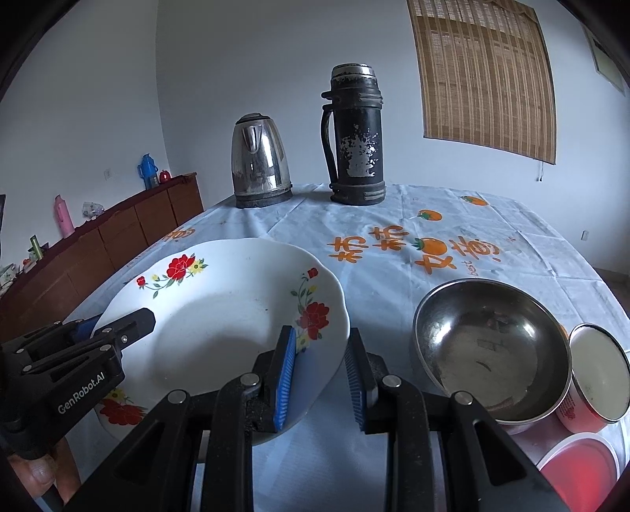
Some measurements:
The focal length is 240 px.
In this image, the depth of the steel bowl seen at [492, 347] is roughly fifteen centimetres.
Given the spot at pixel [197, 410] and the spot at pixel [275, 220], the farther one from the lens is the spot at pixel [275, 220].
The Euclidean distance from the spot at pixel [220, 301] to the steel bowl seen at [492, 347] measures twenty-one centimetres.
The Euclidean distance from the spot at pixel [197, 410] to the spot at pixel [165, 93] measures three hundred three centimetres.
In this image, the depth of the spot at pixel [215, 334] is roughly fifteen centimetres.
